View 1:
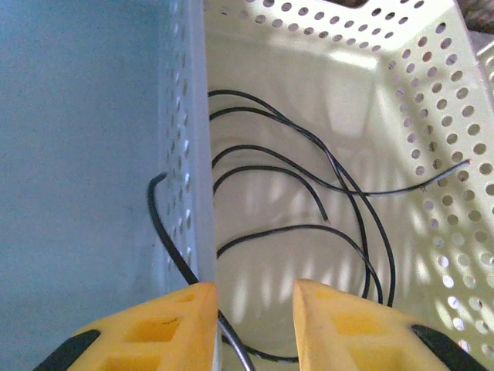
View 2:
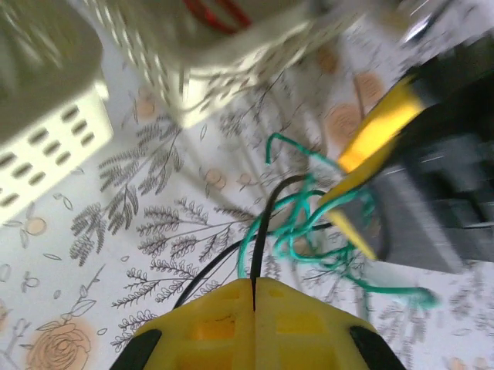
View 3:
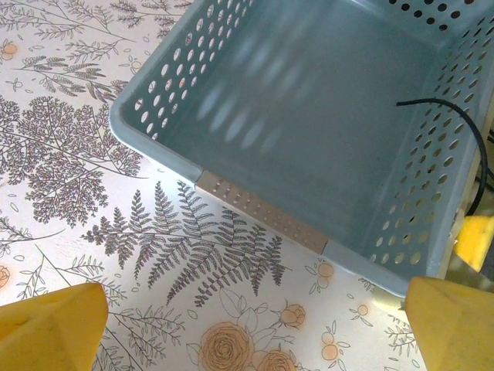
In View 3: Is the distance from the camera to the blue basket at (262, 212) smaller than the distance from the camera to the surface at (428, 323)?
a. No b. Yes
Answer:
a.
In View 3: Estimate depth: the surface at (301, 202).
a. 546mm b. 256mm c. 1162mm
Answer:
b.
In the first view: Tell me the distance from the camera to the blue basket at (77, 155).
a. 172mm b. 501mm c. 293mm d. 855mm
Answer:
a.
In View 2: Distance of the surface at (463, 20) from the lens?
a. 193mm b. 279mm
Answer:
b.
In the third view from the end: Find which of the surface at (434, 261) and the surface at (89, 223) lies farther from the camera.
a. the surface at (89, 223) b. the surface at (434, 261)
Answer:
b.
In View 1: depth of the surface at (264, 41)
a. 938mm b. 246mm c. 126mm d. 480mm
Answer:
b.
